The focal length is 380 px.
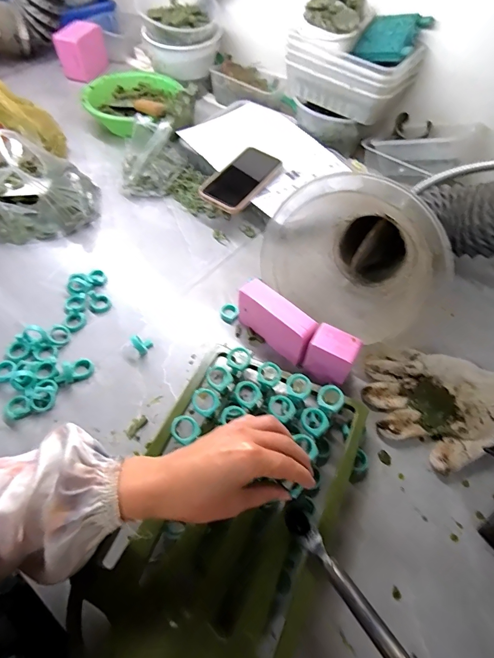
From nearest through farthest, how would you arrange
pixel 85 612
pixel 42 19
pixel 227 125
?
pixel 85 612 → pixel 227 125 → pixel 42 19

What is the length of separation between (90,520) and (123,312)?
0.32 meters

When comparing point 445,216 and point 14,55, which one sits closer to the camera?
point 445,216

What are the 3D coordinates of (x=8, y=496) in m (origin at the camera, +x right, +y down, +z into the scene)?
(-0.173, 0.121, 0.275)

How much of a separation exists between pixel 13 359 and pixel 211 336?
255mm

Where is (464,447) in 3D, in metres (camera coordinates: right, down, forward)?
(0.252, 0.137, 0.439)

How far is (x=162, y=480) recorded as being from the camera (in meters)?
0.29

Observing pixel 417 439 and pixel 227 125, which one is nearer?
pixel 417 439

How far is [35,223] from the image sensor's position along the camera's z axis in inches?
23.71

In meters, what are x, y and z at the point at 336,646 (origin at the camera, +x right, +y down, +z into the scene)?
(0.080, 0.285, 0.340)

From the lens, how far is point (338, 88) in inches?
26.14

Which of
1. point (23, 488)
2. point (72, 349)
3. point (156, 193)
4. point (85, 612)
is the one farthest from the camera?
point (156, 193)

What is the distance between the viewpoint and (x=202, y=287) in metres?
0.57

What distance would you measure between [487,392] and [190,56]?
33.75 inches

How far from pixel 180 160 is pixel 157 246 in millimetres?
191

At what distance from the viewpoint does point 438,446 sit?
44.3 centimetres

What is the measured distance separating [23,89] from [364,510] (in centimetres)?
110.5

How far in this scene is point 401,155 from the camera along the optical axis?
71.3cm

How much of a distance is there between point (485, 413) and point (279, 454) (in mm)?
306

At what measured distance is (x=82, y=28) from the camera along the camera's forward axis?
87.0 cm

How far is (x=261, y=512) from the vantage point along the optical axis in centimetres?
38.9

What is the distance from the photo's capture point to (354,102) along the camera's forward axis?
67.1cm
